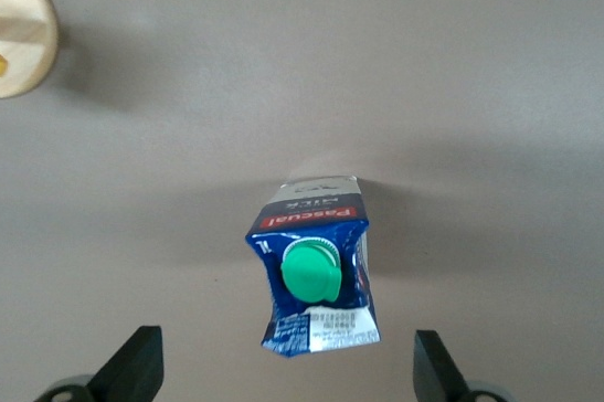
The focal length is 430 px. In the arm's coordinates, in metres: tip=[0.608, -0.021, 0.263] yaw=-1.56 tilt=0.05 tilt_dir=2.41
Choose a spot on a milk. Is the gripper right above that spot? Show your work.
Milk: pixel (315, 266)
Going straight down, the gripper lands at: (301, 291)
Offset right in the image ≈ 0.008 m
Offset up in the image ≈ 0.015 m
Image right, in the arm's axes = (cos(yaw), sin(yaw)) = (cos(-1.56), sin(-1.56)) = (0.011, -1.000)
Image up, in the arm's axes = (-sin(yaw), cos(yaw)) = (1.000, 0.011)
Move = offset right * image right + offset up * image up = 0.008 * (0.011, -1.000) + 0.015 * (1.000, 0.011) = (0.015, -0.008) m
Goal = tip + move = (0.608, -0.021) + (0.015, -0.008) = (0.623, -0.029) m
Distance to move = sqrt(0.015^2 + (-0.008)^2) = 0.017 m
Lined up (within 0.02 m)? 0.017 < 0.02, so yes
